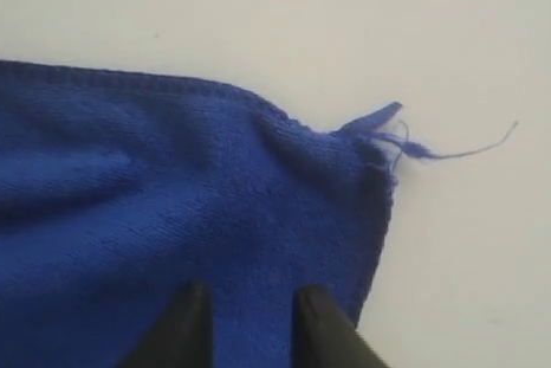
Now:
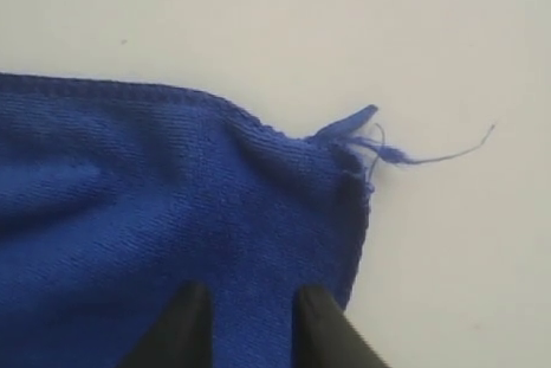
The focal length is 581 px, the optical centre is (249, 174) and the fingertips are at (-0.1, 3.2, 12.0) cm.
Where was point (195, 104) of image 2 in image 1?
[225, 97]
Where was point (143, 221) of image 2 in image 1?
[172, 208]
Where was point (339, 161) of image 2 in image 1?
[363, 154]
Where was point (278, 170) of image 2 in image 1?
[303, 163]
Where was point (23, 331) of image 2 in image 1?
[53, 311]
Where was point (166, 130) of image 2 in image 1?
[195, 121]
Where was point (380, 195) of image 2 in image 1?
[403, 189]
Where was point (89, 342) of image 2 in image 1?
[116, 324]
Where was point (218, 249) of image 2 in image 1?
[243, 237]
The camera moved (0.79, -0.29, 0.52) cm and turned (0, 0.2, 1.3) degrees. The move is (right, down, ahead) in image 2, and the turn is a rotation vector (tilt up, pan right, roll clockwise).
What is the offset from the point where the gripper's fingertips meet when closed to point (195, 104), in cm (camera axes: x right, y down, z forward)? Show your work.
In image 1: (225, 97)
Lens distortion: small
Without the rotation = (225, 97) rotated by (0, -0.2, -1.3) degrees = (221, 98)
Disparity in x = 221 − 195 = 26 px
Pixels from centre = 221 − 249 = -28 px
Depth = (focal length × move right − pixels from centre × move ahead) ÷ disparity = (581 × 0.79 − (-28) × 0.52) ÷ 26 = (458.99 − (-14.56)) ÷ 26 = 473.55 ÷ 26 = 18.2 cm
Right of the camera = (x − centre x) × depth ÷ focal length = (195 − 249) × 18.2 ÷ 581 = -1.7 cm
Down from the camera = (y − centre y) × depth ÷ focal length = (104 − 174) × 18.2 ÷ 581 = -2.2 cm
Offset = (right, down, depth) − fingertips = (-1.7, -2.2, 18.2) − (-0.1, 3.2, 12.0) = (-1.6, -5.4, 6.2) cm
Between the fingers? no
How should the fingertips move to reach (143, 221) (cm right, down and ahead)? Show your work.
In image 1: (172, 208)
Lens distortion: small
Without the rotation = (172, 208) rotated by (0, -0.2, -1.3) degrees = (171, 210)
Disparity in x = 171 − 143 = 28 px
Pixels from centre = 171 − 249 = -78 px
Depth = (focal length × move right − pixels from centre × move ahead) ÷ disparity = (581 × 0.79 − (-78) × 0.52) ÷ 28 = (458.99 − (-40.56)) ÷ 28 = 499.55 ÷ 28 = 17.8 cm
Right of the camera = (x − centre x) × depth ÷ focal length = (143 − 249) × 17.8 ÷ 581 = -3.2 cm
Down from the camera = (y − centre y) × depth ÷ focal length = (221 − 174) × 17.8 ÷ 581 = 1.4 cm
Offset = (right, down, depth) − fingertips = (-3.2, 1.4, 17.8) − (-0.1, 3.2, 12.0) = (-3.1, -1.8, 5.8) cm
Between the fingers? no
